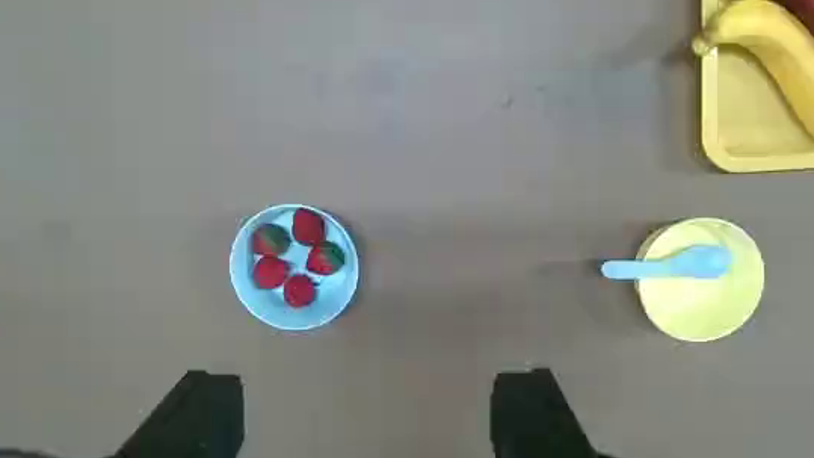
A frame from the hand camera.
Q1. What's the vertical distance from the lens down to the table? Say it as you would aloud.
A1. Fifty-eight centimetres

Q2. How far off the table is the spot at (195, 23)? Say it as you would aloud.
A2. Zero centimetres

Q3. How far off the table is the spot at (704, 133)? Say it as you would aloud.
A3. Three centimetres

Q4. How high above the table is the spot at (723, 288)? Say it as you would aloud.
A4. Two centimetres

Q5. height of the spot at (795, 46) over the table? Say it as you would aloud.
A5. Five centimetres

